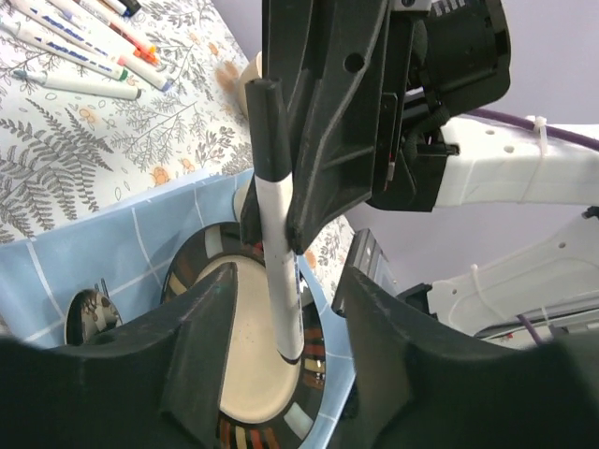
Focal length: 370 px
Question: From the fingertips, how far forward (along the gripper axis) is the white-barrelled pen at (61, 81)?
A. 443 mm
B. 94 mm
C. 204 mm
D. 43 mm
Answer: C

